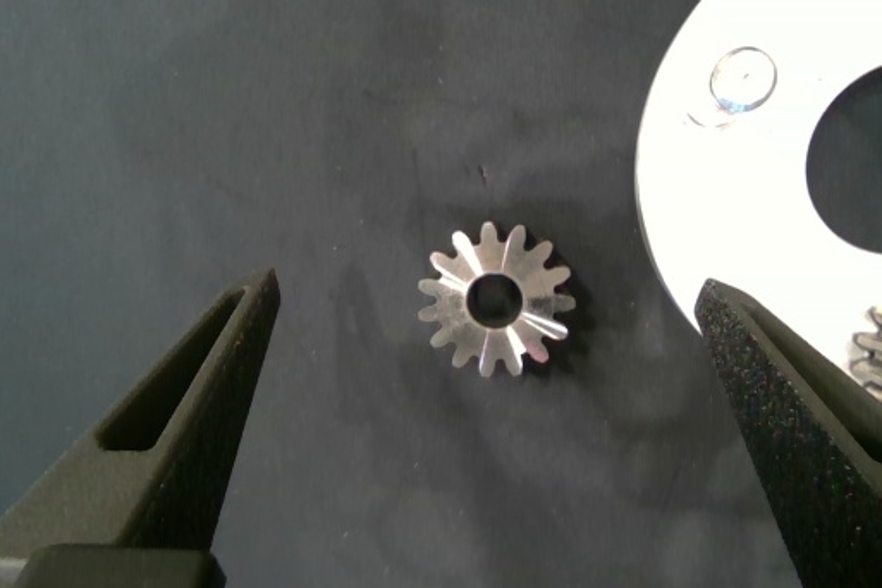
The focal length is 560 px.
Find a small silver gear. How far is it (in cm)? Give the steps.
Position in the image: (494, 265)
Edges: (433, 296), (575, 303)
Apparent span = √((575 − 433)² + (303 − 296)²) = 142 px
Actual span ≈ 4.0 cm
Distance from the camera = focal length × actual span ÷ apparent span = 560 × 4.0 ÷ 142 = 15.8 cm
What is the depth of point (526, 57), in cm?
16.1
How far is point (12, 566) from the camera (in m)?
0.061
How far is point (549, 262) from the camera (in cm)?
17.0
